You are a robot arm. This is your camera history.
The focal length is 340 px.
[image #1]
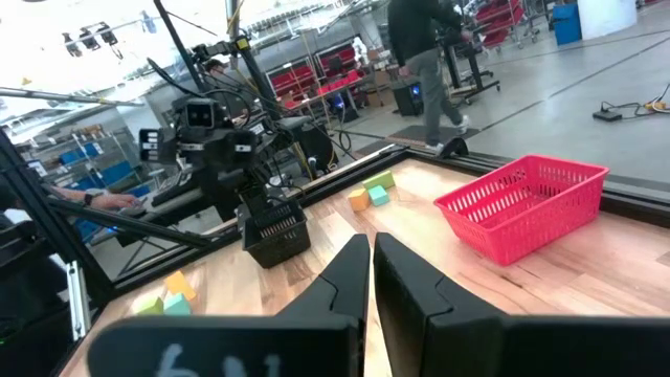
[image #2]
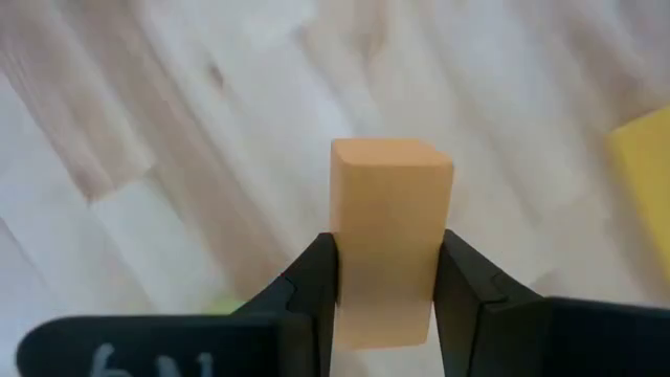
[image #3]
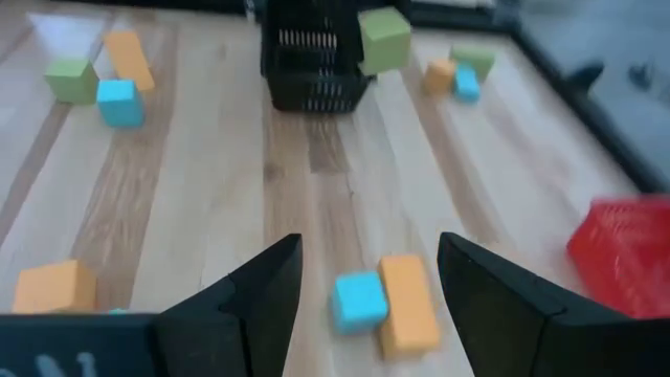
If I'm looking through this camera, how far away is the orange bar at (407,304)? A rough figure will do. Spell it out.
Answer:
twenty-two centimetres
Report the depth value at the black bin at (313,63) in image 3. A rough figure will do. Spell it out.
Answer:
forty-three centimetres
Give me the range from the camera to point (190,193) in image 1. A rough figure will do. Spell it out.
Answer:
one hundred sixteen centimetres
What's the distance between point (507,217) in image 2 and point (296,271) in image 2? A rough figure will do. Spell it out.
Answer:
nineteen centimetres
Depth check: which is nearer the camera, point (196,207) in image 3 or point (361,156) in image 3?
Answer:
point (196,207) in image 3
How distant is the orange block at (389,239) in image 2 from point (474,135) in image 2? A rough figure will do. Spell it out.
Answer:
sixteen centimetres
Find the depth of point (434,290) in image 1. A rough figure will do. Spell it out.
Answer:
seven centimetres
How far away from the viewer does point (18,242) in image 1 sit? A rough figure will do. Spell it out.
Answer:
seventy centimetres
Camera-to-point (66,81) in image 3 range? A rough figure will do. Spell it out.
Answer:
thirty centimetres
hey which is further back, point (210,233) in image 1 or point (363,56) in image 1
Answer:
point (363,56) in image 1
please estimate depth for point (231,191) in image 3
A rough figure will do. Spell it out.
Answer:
twenty-nine centimetres
